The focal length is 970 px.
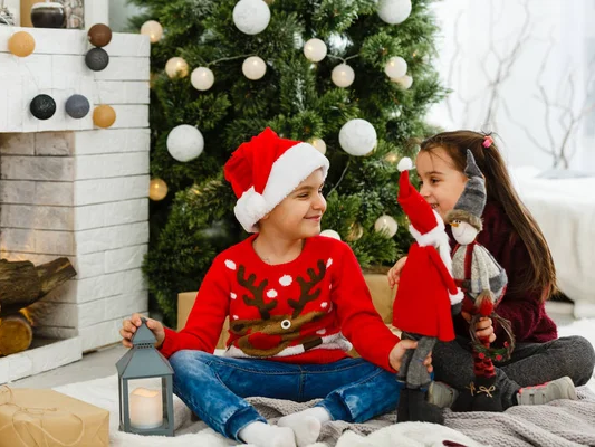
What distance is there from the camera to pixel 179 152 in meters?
2.84

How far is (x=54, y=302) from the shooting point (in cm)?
280

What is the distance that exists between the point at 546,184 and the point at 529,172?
0.44 meters

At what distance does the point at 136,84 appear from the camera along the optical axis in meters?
2.92

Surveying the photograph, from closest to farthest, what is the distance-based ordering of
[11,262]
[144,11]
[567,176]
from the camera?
1. [11,262]
2. [144,11]
3. [567,176]

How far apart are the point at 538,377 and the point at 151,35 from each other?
1.59m

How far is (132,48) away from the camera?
9.46 feet

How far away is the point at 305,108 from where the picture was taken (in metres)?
2.78

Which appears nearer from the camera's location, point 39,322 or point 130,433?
point 130,433

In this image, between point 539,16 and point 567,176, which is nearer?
point 567,176

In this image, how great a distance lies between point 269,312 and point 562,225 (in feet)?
5.42

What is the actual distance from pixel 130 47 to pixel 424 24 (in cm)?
89

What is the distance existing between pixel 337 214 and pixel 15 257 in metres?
0.96

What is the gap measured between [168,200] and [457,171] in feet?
4.14

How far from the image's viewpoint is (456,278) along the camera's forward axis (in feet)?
6.38

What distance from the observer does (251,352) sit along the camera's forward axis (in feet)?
6.88

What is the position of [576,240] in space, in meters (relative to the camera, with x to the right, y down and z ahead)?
(0.97, 0.06, 3.37)

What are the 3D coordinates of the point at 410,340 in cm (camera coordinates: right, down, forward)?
(22, 22, 185)

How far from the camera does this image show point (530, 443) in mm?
1817

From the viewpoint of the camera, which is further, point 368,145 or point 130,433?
point 368,145

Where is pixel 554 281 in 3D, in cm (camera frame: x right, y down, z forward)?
(57, 13, 215)

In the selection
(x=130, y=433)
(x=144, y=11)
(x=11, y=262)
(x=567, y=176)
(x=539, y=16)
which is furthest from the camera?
(x=539, y=16)

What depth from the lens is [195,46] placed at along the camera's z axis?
293 cm
